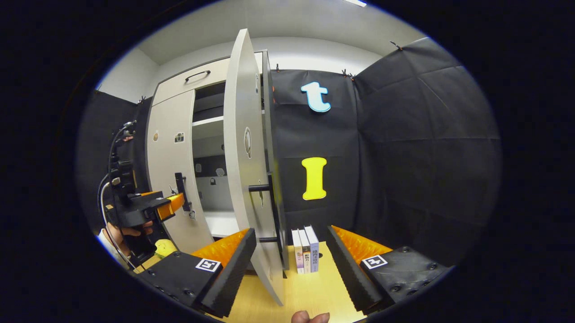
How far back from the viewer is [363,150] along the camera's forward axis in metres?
0.872

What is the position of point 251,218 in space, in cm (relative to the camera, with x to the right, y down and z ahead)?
(-4.6, 7.6, 16.5)

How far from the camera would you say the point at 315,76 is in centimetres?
86.6

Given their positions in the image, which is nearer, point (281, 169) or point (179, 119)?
point (179, 119)

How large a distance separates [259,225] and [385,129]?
82.8 centimetres

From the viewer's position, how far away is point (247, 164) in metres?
0.182

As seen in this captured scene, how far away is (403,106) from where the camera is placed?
19.36 inches

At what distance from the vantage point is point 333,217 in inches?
35.25

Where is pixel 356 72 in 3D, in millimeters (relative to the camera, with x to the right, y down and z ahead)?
(587, -911, 886)

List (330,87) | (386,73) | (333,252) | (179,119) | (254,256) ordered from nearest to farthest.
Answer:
(333,252) < (254,256) < (179,119) < (386,73) < (330,87)

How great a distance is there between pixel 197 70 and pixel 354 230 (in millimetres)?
1398

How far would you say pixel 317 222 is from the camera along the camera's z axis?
886mm

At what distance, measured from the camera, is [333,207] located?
2.932ft

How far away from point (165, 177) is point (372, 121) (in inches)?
42.82

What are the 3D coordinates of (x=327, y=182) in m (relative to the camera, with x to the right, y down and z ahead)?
(0.250, 0.126, 0.885)

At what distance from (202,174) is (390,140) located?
40.40 inches

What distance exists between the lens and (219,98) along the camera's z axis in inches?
19.84

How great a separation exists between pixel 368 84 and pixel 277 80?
63.0 centimetres

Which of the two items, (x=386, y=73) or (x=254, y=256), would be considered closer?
(x=254, y=256)

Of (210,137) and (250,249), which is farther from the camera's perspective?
(210,137)

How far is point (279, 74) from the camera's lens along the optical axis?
0.842 m

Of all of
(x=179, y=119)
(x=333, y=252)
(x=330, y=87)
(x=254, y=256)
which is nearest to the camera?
(x=333, y=252)

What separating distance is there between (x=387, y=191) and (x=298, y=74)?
1.068m
